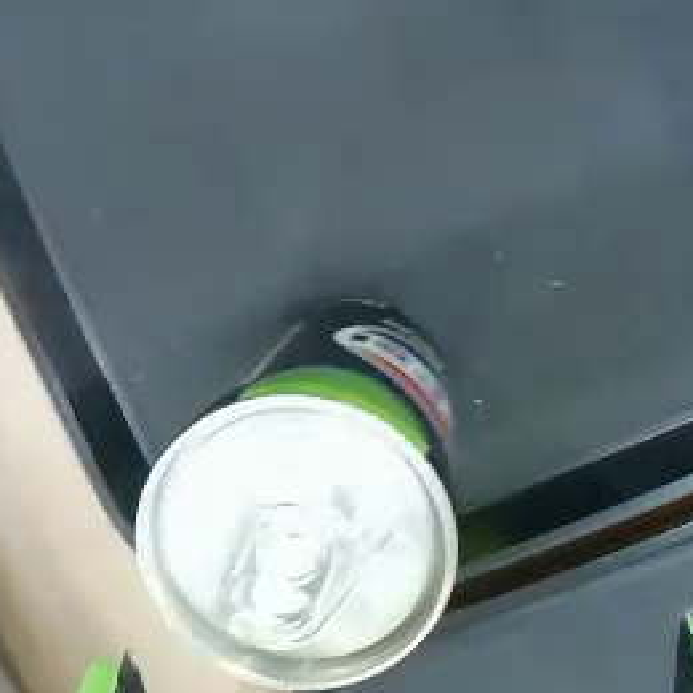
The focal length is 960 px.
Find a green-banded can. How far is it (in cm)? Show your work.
Location: (294, 515)
Edges: (223, 402), (435, 620)
Size in pixels = √((435 − 223)² + (620 − 402)²) = 304 px
Physical size ≈ 5.0 cm
Distance from the camera = focal length × physical size / size in pixels = 960 × 5.0 / 304 = 15.8 cm
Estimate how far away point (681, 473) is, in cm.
26.9
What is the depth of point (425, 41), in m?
0.243
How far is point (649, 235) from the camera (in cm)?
25.3
